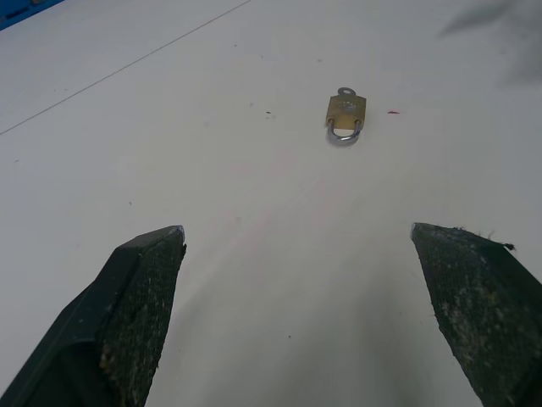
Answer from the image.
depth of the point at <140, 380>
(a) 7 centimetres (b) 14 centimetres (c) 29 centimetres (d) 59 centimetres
a
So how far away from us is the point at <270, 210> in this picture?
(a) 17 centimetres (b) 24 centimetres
a
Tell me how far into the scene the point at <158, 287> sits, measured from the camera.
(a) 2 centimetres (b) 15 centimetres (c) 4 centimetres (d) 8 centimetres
d
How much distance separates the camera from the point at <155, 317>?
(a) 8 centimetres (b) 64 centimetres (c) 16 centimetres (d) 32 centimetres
a
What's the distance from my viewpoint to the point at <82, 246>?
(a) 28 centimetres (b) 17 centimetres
b
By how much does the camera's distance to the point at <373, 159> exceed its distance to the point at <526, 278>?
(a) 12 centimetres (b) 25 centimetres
a
